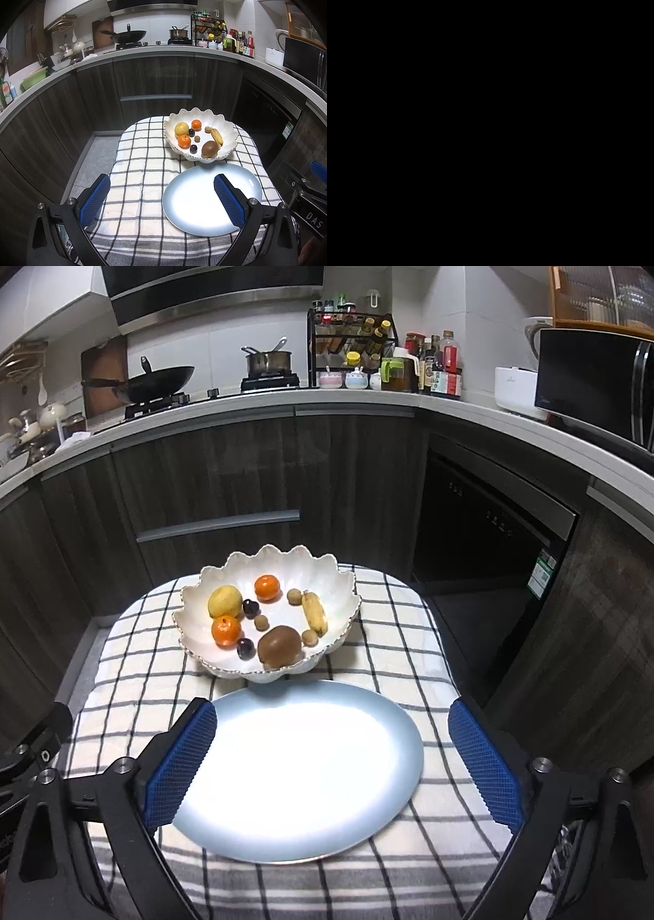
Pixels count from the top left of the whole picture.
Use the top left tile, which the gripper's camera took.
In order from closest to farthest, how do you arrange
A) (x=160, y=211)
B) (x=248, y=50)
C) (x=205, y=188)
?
(x=160, y=211) → (x=205, y=188) → (x=248, y=50)

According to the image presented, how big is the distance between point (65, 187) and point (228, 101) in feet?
4.983

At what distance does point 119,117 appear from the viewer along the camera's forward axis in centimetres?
109.8

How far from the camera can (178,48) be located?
0.683 metres

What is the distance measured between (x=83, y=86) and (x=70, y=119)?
307 millimetres

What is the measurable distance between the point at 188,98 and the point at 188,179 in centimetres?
76.1

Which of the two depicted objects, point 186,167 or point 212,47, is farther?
point 212,47

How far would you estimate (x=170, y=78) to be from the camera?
0.856 meters

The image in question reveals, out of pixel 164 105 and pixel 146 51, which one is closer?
pixel 146 51

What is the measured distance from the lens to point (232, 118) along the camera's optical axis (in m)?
1.027

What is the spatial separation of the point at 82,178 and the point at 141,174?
2.717 feet

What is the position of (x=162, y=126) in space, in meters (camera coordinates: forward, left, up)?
(0.574, -0.001, 0.059)

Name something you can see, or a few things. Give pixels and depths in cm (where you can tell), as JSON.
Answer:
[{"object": "counter", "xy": [163, 51], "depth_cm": 71.1}, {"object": "stove", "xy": [143, 43]}, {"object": "pot", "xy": [178, 32], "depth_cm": 78.1}, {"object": "wok", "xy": [127, 36], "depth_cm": 74.5}]

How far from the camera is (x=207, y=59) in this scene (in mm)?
732

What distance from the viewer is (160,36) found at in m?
1.028

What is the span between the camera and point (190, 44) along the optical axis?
0.788 meters

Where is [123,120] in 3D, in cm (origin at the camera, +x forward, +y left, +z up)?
(112.0, 35.3, 17.2)

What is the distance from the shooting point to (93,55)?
93.3 centimetres
